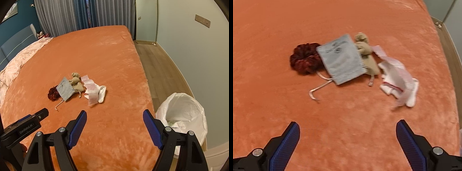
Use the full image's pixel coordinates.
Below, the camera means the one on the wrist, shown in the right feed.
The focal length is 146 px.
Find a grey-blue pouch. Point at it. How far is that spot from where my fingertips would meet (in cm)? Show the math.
Where the fingertips would meet: pixel (346, 120), depth: about 13.1 cm
Grey-blue pouch: pixel (341, 59), depth: about 30.0 cm
Ahead = object depth - fingertip depth = 30.0 - 13.1 = 16.9 cm
Right of the fingertips: about -1.0 cm
Down from the fingertips: about -8.3 cm
Straight-line distance = sqrt(ahead^2 + right^2 + down^2) = sqrt(16.9^2 + (-1.0)^2 + (-8.3)^2) = 18.9 cm
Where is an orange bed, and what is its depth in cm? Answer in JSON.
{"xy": [252, 35], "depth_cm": 33.5}
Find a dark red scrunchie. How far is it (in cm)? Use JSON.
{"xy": [303, 58], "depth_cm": 30.2}
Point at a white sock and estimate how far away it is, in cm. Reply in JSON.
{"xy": [410, 92], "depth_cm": 28.5}
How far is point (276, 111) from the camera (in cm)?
24.4
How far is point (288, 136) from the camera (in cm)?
9.2
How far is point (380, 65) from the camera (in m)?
0.33
